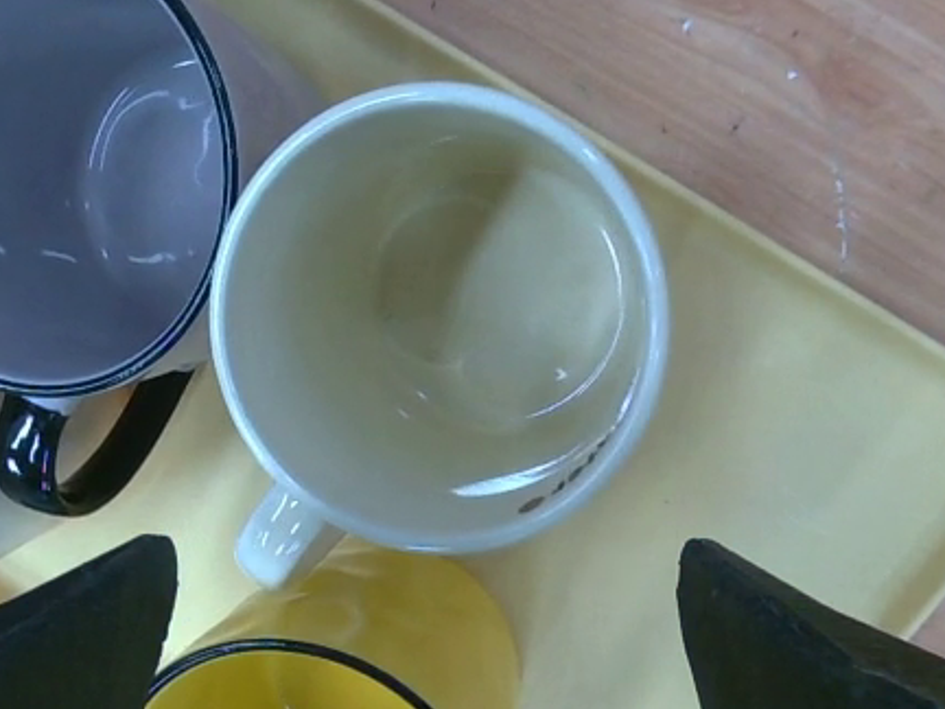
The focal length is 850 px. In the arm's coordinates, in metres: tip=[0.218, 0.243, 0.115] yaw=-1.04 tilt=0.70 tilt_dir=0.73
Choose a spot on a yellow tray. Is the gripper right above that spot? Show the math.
Yellow tray: pixel (823, 443)
Spot straight below the gripper: (428, 554)
Error right in the image ≈ 0.090 m
Error up in the image ≈ 0.007 m
Image right, in the arm's axes = (cos(yaw), sin(yaw)) = (cos(-1.04), sin(-1.04)) = (0.506, -0.862)
Image up, in the arm's axes = (-sin(yaw), cos(yaw)) = (0.862, 0.506)
Move = error right · image right + error up · image up = 0.090 · (0.506, -0.862) + 0.007 · (0.862, 0.506) = (0.052, -0.074) m
Goal = tip + move = (0.218, 0.243) + (0.052, -0.074) = (0.270, 0.169) m
Length of the move = √(0.052² + (-0.074)²) = 0.090 m
Lined up (within 0.02 m)? 0.090 ≥ 0.02, so no
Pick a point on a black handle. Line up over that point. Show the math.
Black handle: pixel (25, 432)
Spot straight below the gripper: (428, 554)
Error right in the image ≈ -0.094 m
Error up in the image ≈ 0.016 m
Image right, in the arm's axes = (cos(yaw), sin(yaw)) = (cos(-1.04), sin(-1.04)) = (0.506, -0.862)
Image up, in the arm's axes = (-sin(yaw), cos(yaw)) = (0.862, 0.506)
Move = error right · image right + error up · image up = -0.094 · (0.506, -0.862) + 0.016 · (0.862, 0.506) = (-0.034, 0.089) m
Goal = tip + move = (0.218, 0.243) + (-0.034, 0.089) = (0.184, 0.332) m
Length of the move = √((-0.034)² + 0.089²) = 0.095 m
Lined up already (within 0.02 m)? 0.095 ≥ 0.02, so no
